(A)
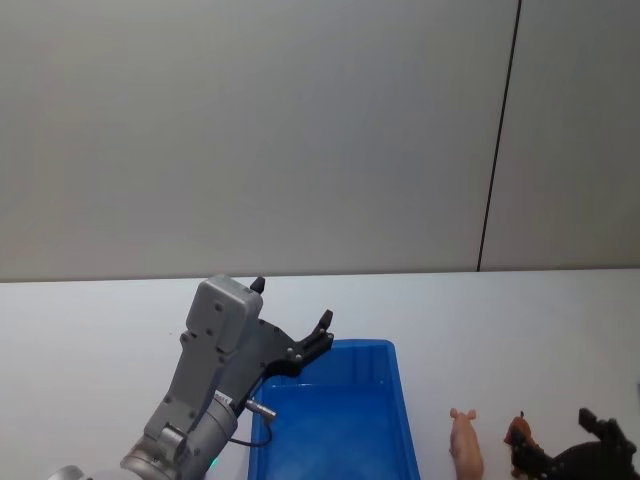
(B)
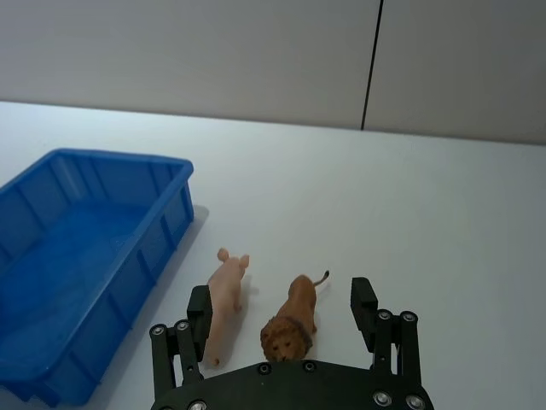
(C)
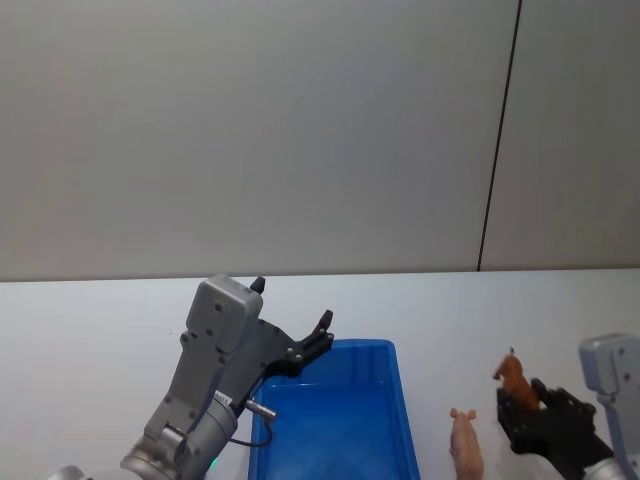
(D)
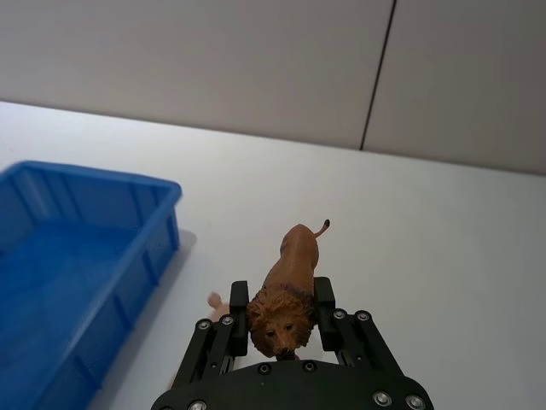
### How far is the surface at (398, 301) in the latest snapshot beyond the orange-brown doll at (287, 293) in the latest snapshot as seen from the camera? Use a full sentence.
Behind the orange-brown doll at (287, 293) in the latest snapshot, at a greater camera distance, sits the surface at (398, 301) in the latest snapshot, by 15.6cm.

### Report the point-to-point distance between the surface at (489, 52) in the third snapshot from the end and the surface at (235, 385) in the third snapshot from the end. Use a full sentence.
The surface at (235, 385) in the third snapshot from the end lies at a distance from the surface at (489, 52) in the third snapshot from the end of about 53.3cm.

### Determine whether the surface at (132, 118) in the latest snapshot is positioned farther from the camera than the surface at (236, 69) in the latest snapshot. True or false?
True.

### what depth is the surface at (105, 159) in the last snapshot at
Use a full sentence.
The surface at (105, 159) in the last snapshot has a depth from the camera of 47.7cm.

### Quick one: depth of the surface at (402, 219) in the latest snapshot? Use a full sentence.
From the lens, the surface at (402, 219) in the latest snapshot is about 40.5cm away.

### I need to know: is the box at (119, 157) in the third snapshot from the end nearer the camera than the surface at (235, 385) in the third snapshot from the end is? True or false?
False.

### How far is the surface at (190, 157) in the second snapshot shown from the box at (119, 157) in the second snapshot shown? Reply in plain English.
Straight-line distance, the surface at (190, 157) in the second snapshot shown to the box at (119, 157) in the second snapshot shown: 13.9cm.

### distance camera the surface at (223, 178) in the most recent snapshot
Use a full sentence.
The surface at (223, 178) in the most recent snapshot appears at a camera distance of 45.4cm.

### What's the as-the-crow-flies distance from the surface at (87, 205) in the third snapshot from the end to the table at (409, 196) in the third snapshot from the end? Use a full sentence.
The table at (409, 196) in the third snapshot from the end lies at a distance from the surface at (87, 205) in the third snapshot from the end of about 40.3cm.

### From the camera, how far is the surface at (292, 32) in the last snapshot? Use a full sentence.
The camera is separated from the surface at (292, 32) in the last snapshot by 45.1cm.

